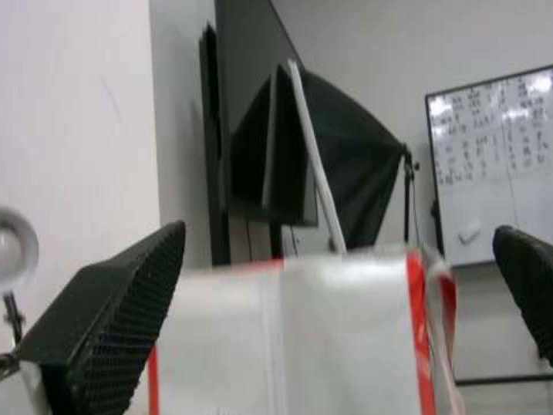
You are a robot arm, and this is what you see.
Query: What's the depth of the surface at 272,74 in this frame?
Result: 118.8 cm
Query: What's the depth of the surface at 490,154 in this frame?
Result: 224.8 cm
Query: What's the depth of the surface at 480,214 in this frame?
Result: 225.2 cm
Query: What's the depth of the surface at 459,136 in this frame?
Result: 231.6 cm
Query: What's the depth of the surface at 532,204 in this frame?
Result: 215.4 cm
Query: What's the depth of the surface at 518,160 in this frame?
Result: 219.3 cm
